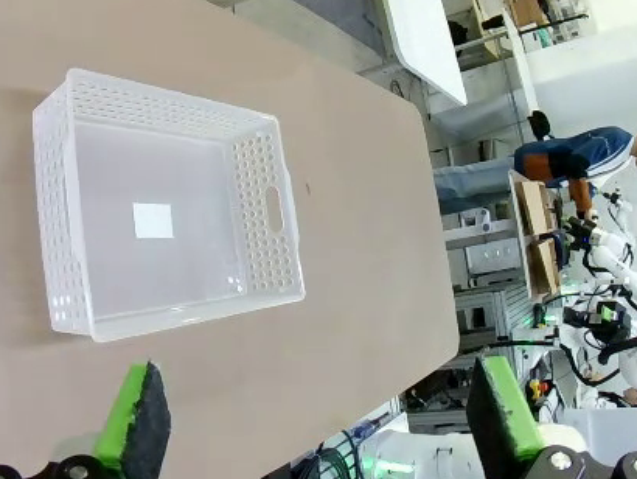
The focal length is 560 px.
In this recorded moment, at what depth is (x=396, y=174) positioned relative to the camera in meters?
1.092

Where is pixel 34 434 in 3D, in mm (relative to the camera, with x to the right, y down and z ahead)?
(-227, 159, 395)

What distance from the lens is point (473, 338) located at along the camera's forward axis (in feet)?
9.045

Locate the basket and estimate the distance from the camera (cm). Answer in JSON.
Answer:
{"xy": [261, 202], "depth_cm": 65.6}

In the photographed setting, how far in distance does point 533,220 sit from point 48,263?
2231 mm

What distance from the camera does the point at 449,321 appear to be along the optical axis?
3.988 feet

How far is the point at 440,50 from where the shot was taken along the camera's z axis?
5.385 ft

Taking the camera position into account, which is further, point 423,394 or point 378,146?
point 423,394

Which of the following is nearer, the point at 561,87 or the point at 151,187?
the point at 151,187

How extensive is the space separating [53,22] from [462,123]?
13.452ft

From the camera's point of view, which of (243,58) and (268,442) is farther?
(243,58)

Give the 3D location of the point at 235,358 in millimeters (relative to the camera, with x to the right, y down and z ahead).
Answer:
(-93, 134, 618)

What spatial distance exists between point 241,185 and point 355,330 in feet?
1.016

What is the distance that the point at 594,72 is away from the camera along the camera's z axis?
395.8cm

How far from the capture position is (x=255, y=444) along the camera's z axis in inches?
24.27

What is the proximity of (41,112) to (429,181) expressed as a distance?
95.4 centimetres

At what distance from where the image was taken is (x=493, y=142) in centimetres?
437.8

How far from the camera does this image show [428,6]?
1.625 metres
